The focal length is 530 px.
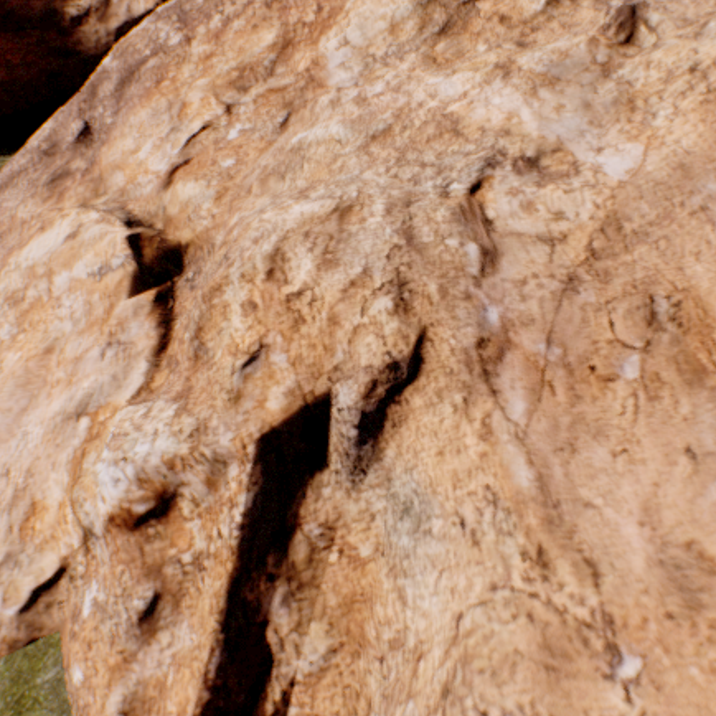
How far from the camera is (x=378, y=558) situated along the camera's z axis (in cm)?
1277

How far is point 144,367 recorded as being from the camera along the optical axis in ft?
56.2

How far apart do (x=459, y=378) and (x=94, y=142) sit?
21.8 meters

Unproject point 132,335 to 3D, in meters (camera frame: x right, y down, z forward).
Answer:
(-7.04, -0.80, 17.76)

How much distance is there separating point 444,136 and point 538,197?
458 centimetres

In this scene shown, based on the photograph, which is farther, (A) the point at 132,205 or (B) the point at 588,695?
(A) the point at 132,205

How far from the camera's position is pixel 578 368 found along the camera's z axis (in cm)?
1213

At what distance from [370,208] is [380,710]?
39.1ft

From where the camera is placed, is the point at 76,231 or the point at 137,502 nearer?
the point at 137,502

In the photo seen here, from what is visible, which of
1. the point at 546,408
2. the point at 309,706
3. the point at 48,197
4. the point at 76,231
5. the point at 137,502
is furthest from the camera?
the point at 48,197

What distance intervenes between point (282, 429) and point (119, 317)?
8.06 meters

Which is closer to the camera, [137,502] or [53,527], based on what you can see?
[137,502]

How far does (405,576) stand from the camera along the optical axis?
12.0m

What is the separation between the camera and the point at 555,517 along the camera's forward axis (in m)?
10.1

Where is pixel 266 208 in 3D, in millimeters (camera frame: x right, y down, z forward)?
(-2982, -5079, 17893)

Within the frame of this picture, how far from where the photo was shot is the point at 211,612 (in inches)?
508

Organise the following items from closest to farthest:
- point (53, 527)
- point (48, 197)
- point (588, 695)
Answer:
point (588, 695)
point (53, 527)
point (48, 197)

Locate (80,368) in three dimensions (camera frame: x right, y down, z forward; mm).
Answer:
(-8642, 244, 17905)

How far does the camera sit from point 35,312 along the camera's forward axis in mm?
19816

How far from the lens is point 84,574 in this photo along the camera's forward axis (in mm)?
15356

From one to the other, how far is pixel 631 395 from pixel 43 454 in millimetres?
16510

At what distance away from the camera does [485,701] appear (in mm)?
9166

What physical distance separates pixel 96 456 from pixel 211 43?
64.2ft
